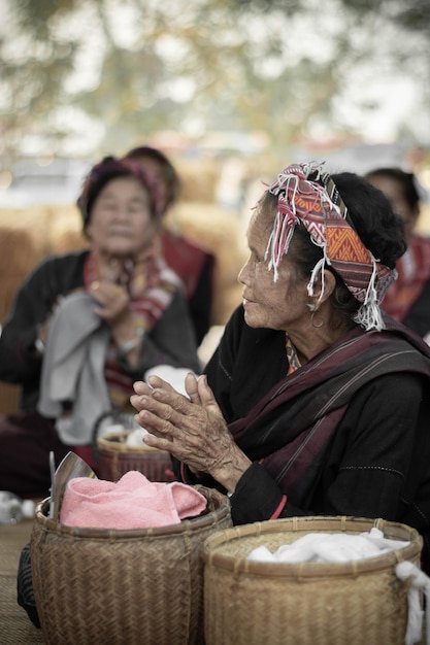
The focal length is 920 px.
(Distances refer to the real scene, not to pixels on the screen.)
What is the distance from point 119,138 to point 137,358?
228 inches

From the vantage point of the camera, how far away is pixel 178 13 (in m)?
8.16

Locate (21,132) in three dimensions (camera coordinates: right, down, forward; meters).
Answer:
(-1.86, -1.83, 8.88)

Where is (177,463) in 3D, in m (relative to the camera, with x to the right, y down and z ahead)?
(-0.10, 0.39, 2.54)

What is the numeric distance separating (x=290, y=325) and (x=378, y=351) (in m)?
0.26

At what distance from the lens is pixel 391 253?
2295mm

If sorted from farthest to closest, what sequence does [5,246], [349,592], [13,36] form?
[13,36] > [5,246] > [349,592]

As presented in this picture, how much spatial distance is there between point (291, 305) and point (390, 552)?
81 centimetres

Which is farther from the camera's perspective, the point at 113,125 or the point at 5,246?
the point at 113,125

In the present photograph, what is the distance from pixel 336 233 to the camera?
2207 mm

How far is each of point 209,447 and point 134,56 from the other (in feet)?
22.4

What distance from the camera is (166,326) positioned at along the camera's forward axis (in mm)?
4098

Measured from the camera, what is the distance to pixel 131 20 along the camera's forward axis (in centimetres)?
825

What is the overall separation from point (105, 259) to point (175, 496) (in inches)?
91.9

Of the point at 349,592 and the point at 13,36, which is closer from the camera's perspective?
the point at 349,592

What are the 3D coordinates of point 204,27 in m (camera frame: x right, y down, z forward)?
(-0.09, -2.59, 8.10)

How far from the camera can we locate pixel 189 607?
1820 mm

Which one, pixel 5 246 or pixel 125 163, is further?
pixel 5 246

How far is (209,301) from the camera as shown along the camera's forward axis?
485 centimetres

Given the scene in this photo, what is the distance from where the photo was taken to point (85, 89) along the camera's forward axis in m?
8.65

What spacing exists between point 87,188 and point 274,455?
2.21 m

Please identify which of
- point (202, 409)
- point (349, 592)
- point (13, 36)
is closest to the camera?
point (349, 592)

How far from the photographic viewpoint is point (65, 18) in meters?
8.06
